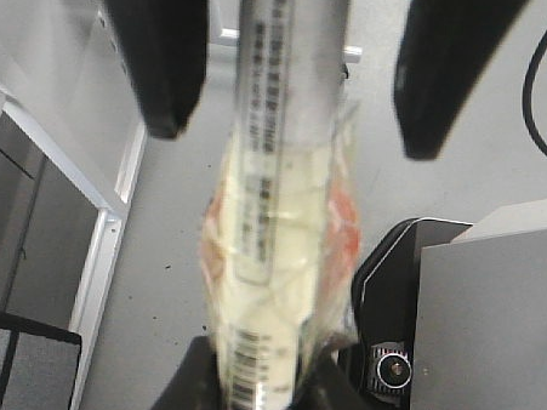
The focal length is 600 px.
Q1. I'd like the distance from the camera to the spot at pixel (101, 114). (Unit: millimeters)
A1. 589mm

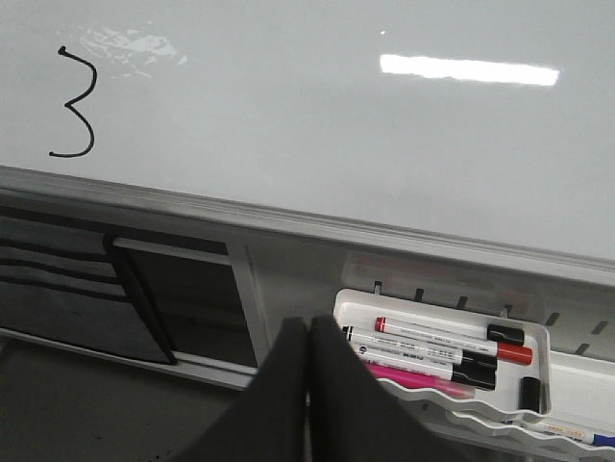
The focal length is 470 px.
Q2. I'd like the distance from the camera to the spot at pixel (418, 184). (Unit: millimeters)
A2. 332mm

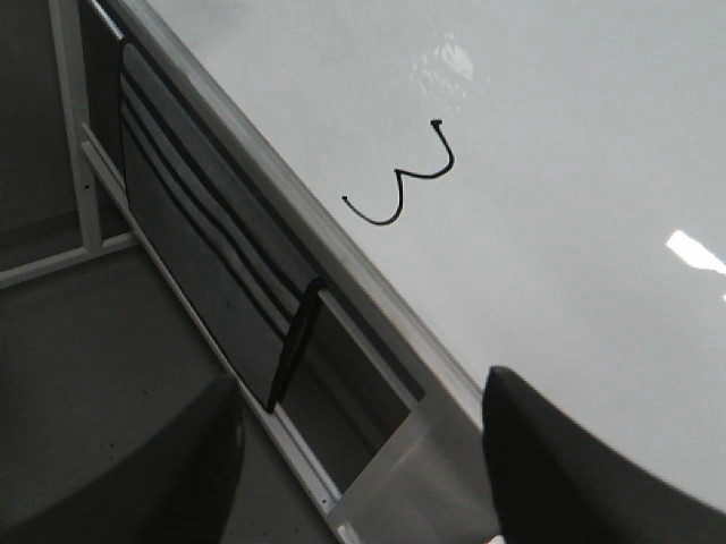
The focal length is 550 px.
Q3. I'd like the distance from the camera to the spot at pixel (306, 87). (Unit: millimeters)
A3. 413mm

